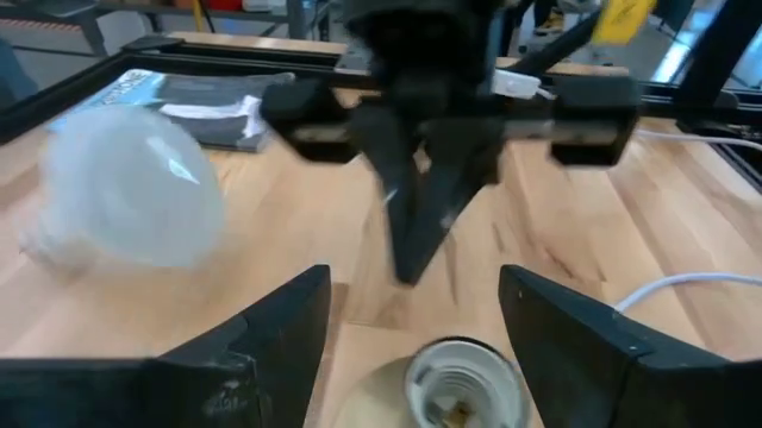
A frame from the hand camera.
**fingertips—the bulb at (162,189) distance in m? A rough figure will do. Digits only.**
0.19

